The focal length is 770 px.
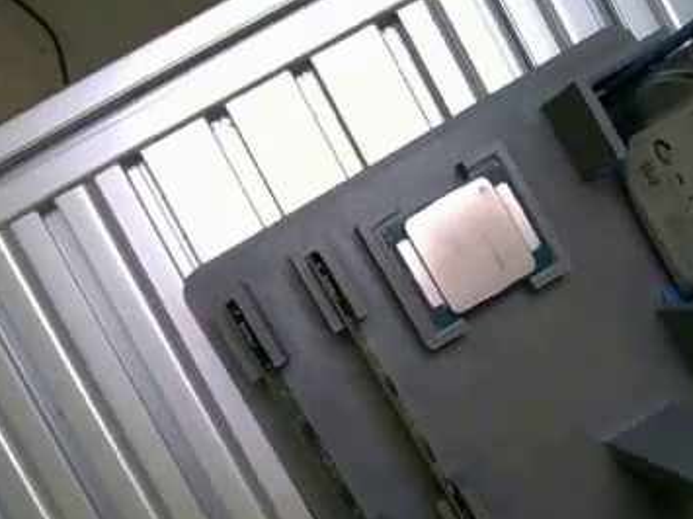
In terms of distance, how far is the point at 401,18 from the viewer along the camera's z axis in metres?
0.33

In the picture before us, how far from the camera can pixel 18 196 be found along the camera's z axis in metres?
0.31

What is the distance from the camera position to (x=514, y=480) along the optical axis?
306 millimetres

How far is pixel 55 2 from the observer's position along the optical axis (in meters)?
1.16

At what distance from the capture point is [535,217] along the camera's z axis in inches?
11.97

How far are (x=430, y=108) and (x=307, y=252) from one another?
0.09m

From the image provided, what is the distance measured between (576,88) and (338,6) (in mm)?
104

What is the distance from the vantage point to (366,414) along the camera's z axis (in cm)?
30.6

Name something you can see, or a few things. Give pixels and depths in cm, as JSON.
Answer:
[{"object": "ram", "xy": [397, 410], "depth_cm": 30.6}, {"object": "grey fixture", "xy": [559, 399], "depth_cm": 31.0}, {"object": "CPU", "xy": [471, 242], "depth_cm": 29.9}]

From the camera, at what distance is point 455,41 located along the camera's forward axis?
0.33 m

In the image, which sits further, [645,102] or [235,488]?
[235,488]

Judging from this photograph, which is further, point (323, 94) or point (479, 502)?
point (323, 94)

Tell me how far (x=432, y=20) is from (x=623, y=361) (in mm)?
159

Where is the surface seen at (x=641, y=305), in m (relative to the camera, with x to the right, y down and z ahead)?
(0.118, 0.019, 0.315)

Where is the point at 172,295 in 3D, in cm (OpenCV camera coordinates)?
(-7.1, 1.5, 31.3)

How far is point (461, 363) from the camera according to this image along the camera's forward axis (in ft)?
1.01

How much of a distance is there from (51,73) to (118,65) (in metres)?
0.93

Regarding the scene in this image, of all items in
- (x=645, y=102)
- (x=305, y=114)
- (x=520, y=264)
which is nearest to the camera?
(x=645, y=102)
